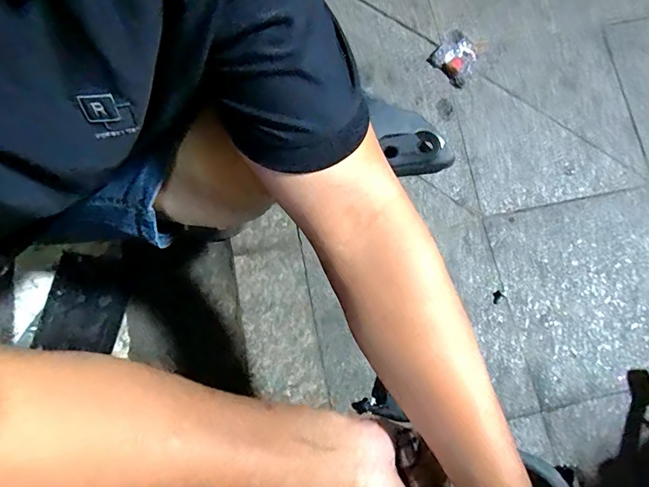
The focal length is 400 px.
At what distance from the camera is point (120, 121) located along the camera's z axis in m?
0.25

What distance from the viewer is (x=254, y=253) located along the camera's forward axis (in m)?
0.66

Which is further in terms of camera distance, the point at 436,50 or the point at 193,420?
the point at 436,50

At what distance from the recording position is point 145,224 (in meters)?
0.36

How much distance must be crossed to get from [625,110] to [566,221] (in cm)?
23.4

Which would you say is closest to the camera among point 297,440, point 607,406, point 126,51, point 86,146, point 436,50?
point 126,51

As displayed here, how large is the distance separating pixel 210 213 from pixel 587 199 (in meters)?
0.60

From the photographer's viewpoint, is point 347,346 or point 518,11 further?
point 518,11

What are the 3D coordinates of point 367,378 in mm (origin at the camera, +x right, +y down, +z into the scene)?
(65, 200, 594)

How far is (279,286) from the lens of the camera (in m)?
0.64

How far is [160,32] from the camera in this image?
0.723 ft

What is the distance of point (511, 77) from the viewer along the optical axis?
66.5 centimetres

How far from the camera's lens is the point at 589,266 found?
0.61 m

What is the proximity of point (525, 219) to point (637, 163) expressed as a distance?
0.22 meters

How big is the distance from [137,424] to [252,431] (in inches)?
2.78

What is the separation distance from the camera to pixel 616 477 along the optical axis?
521 millimetres

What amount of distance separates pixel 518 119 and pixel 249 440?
63.7 centimetres

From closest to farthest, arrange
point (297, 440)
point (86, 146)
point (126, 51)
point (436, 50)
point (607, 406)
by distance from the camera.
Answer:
point (126, 51), point (86, 146), point (297, 440), point (607, 406), point (436, 50)

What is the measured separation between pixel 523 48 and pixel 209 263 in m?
0.65

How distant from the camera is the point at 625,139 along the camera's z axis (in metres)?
0.65

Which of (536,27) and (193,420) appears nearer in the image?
(193,420)

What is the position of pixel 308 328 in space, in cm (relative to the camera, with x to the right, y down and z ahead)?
(-2.2, 13.1, 62.3)

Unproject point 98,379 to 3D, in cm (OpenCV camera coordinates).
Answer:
(-13.2, 8.0, 25.0)
